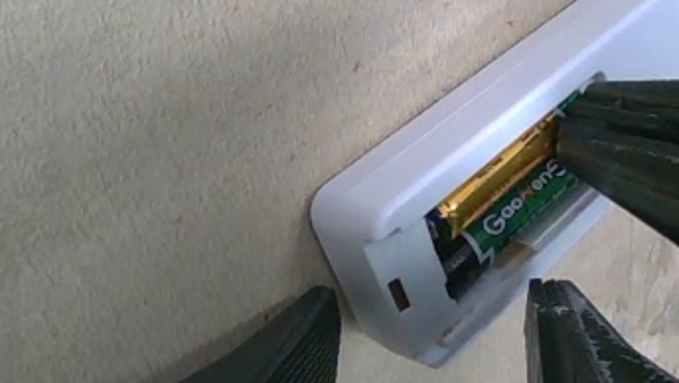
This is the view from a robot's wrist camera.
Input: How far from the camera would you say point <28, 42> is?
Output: 11.8 centimeters
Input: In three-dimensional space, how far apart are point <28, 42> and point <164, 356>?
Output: 5.2 centimeters
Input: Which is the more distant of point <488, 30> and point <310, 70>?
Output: point <488, 30>
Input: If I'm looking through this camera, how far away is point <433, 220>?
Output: 14.3 centimeters
